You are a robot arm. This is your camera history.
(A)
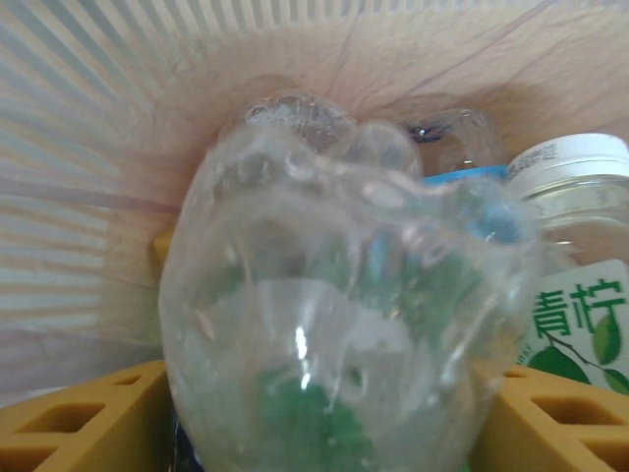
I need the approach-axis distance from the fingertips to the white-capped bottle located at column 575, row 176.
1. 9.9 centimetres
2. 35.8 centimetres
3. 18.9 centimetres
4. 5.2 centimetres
4. 5.2 centimetres

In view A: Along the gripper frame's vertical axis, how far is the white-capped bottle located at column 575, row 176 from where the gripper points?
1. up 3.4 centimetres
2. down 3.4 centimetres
1. up 3.4 centimetres

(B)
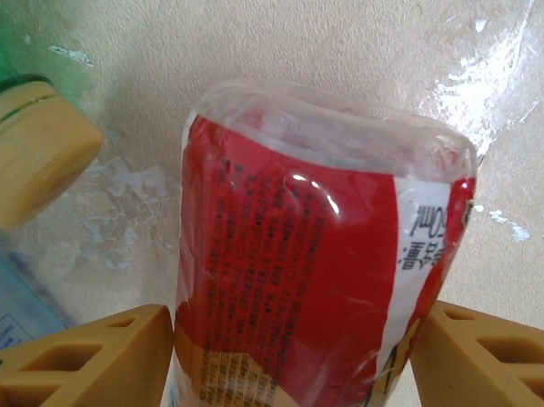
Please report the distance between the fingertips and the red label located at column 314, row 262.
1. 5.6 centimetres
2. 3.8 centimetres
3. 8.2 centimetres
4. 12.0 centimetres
2. 3.8 centimetres

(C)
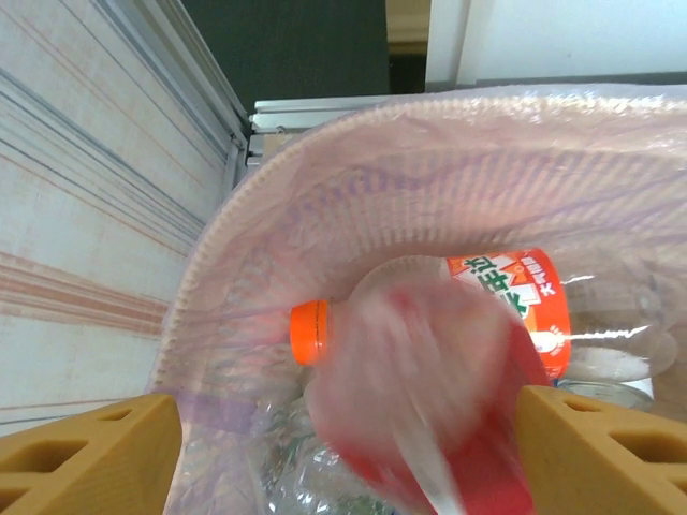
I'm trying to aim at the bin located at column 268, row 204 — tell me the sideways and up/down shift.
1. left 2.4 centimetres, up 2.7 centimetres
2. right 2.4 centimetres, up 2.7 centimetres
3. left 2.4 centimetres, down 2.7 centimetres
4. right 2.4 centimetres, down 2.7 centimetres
1. left 2.4 centimetres, up 2.7 centimetres

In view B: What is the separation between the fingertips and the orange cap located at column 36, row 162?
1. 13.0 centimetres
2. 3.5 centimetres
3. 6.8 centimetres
3. 6.8 centimetres

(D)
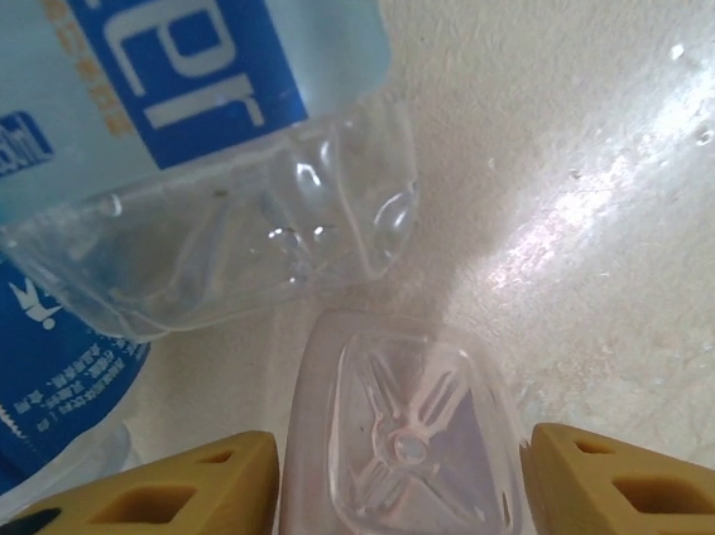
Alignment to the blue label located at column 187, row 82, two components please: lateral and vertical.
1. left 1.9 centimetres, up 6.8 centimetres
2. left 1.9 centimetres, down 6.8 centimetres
1. left 1.9 centimetres, up 6.8 centimetres

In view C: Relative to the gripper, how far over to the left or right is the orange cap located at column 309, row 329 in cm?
left 1.4 centimetres

